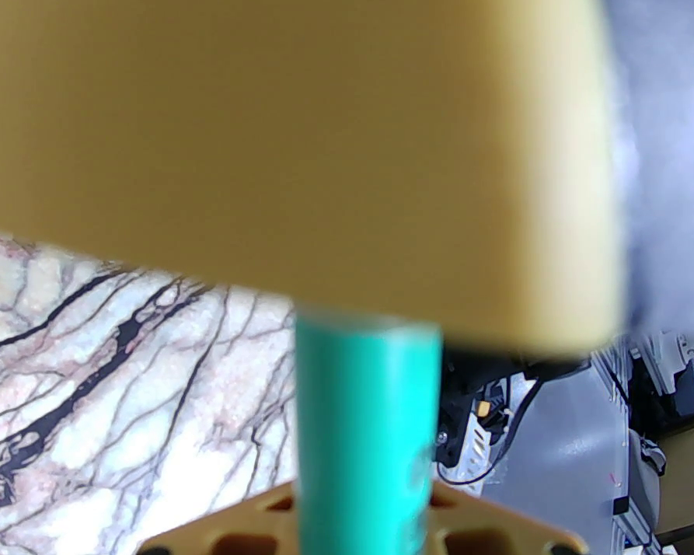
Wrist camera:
Prompt: What's the distance to the green pen at (365, 415) from the camera position (cm)?
Response: 4.6 centimeters.

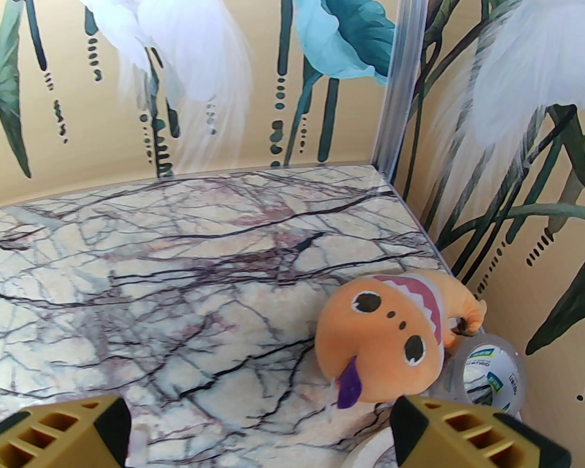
Prompt: What's the distance to the tape roll at (491, 377) from the camera position (cm)?
Response: 26.6 centimeters.

